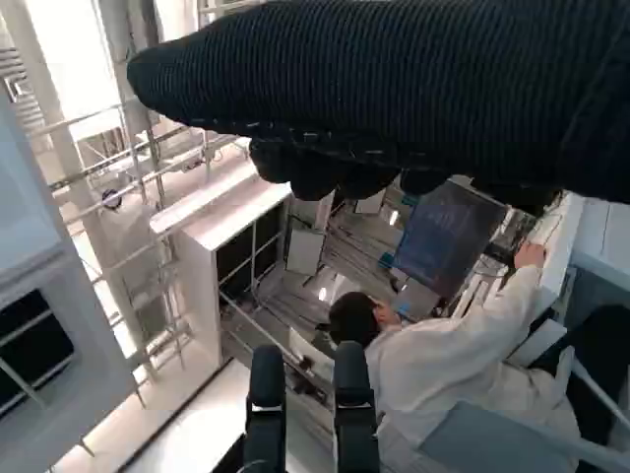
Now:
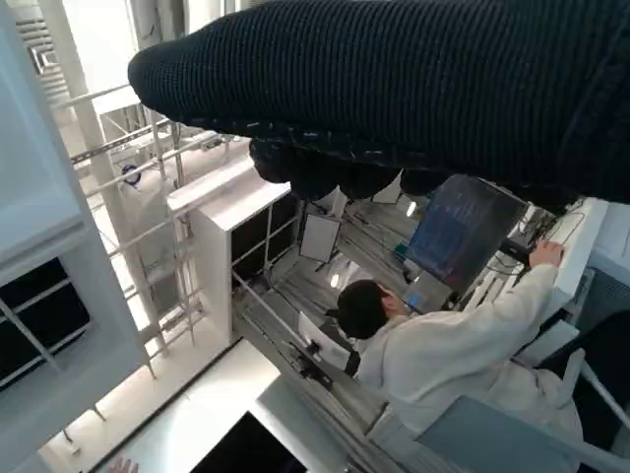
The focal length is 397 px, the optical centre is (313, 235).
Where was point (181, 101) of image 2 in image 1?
on the gripper
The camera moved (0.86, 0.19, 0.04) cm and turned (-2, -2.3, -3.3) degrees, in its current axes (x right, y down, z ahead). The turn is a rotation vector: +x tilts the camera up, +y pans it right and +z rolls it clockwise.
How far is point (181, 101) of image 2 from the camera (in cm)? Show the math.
Match in image 1: it moves with the camera, so can't triangulate
Estimated depth: about 8.0 cm
